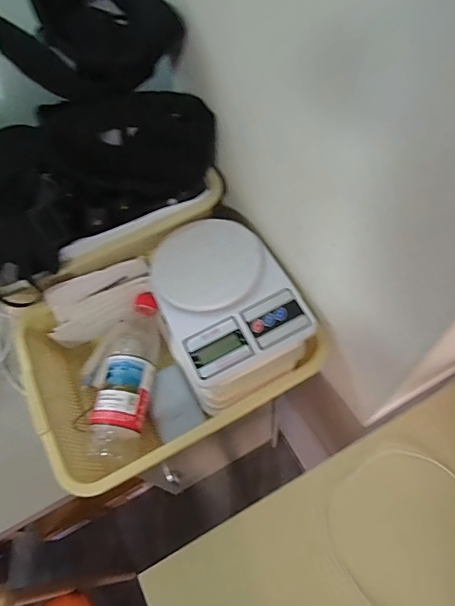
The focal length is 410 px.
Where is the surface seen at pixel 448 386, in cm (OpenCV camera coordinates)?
(30.1, 11.4, 56.4)

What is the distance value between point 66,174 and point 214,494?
1017 millimetres

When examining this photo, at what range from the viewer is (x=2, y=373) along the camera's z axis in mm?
622

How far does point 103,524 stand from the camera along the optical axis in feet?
3.854

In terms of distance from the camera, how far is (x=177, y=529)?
1176 millimetres

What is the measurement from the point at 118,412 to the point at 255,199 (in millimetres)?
318

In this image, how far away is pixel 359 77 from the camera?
272 millimetres

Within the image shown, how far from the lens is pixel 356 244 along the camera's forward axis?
0.364m

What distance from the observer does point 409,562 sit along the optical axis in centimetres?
46.9

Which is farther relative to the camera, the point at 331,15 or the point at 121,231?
the point at 121,231

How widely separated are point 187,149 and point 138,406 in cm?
34.4

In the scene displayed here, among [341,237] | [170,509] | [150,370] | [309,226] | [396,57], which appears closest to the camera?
[396,57]

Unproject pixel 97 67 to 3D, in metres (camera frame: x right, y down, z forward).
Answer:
(-0.156, -0.283, 0.496)

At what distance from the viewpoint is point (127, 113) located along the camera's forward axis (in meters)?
0.531

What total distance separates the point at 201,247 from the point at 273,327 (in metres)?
0.147

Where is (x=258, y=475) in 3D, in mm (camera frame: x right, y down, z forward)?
(91, 505, 1211)

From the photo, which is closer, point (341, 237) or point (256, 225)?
point (341, 237)

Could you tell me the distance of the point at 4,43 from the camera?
47.2cm

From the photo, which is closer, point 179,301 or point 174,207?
point 179,301

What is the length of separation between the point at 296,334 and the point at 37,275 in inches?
12.26

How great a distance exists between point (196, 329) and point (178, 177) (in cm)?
21.7

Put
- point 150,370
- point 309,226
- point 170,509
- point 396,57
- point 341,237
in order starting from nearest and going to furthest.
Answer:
point 396,57 < point 341,237 < point 309,226 < point 150,370 < point 170,509

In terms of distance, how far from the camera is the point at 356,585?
18.28 inches
